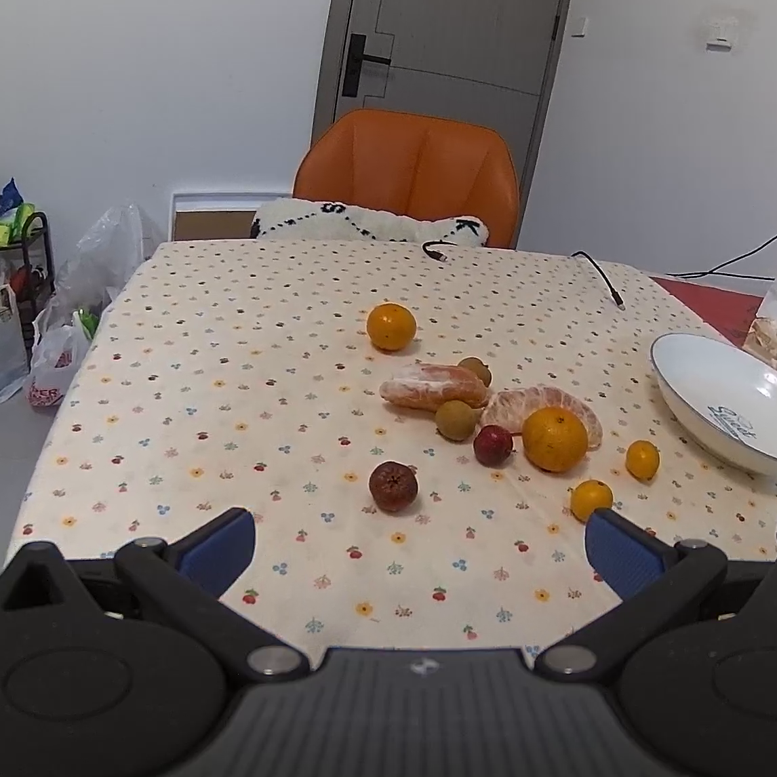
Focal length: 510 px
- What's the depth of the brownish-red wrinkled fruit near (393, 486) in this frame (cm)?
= 25.8
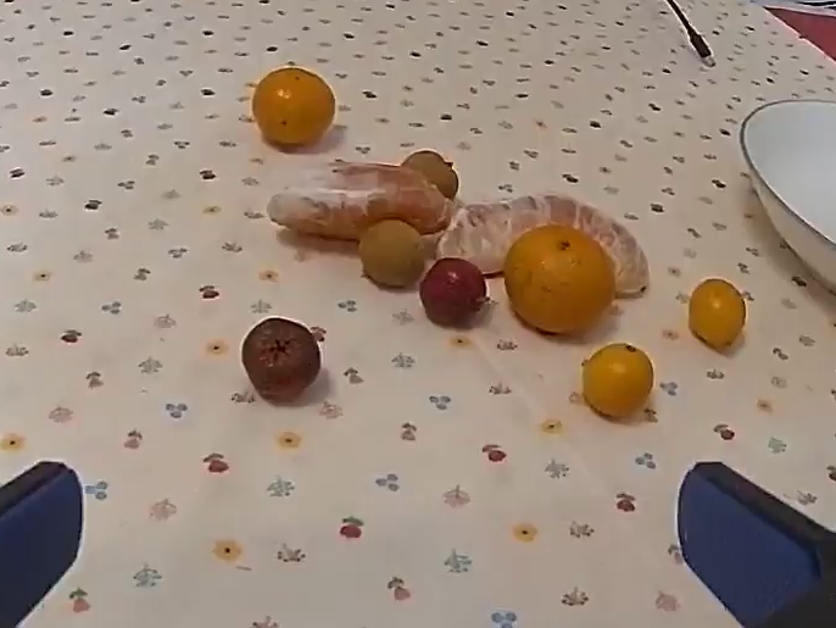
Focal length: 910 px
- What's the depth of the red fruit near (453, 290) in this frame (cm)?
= 33.2
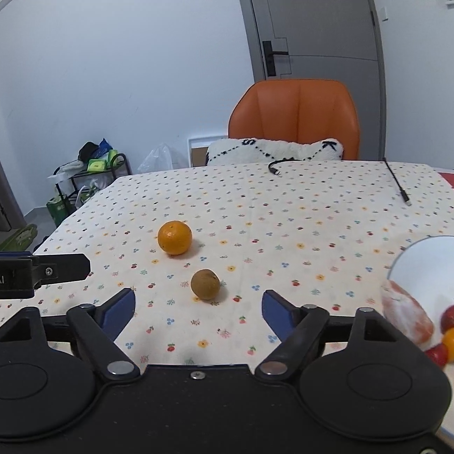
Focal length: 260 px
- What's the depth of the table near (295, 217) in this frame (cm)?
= 31.7
